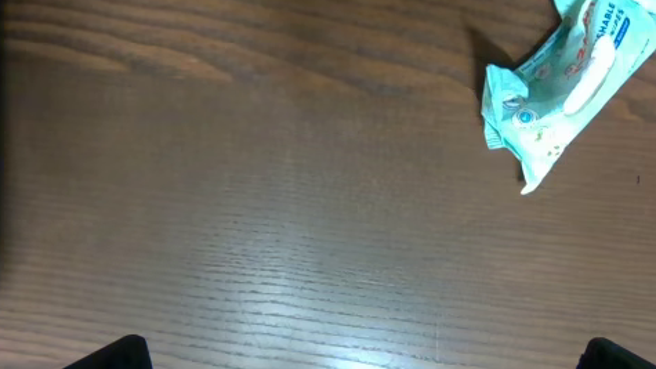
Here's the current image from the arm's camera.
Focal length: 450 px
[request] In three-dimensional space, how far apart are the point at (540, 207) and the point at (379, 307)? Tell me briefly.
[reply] The point at (540, 207) and the point at (379, 307) sit about 12.0 centimetres from each other.
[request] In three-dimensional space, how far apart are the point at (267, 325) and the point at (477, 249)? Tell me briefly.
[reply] The point at (267, 325) and the point at (477, 249) sit about 14.2 centimetres from each other.
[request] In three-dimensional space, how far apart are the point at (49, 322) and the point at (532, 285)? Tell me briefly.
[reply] The point at (49, 322) and the point at (532, 285) sit about 30.7 centimetres from each other.
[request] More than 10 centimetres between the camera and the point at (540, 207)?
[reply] yep
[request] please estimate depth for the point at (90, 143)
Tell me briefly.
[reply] The estimated depth of the point at (90, 143) from the camera is 27.8 centimetres.
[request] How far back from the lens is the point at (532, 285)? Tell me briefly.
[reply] From where the picture was taken, the point at (532, 285) is about 27.8 centimetres away.
